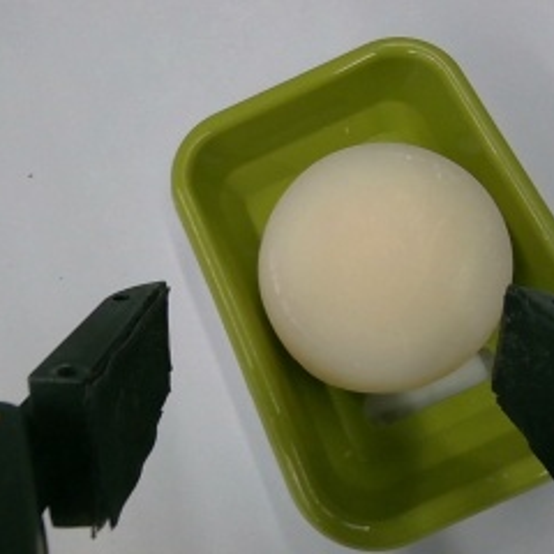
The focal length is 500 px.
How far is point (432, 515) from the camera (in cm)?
12.0
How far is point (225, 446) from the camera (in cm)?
16.3
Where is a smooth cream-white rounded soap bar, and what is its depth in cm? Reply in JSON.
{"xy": [386, 248], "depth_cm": 12.1}
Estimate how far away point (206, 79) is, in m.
0.199
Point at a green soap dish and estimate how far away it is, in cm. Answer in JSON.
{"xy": [386, 481], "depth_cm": 13.6}
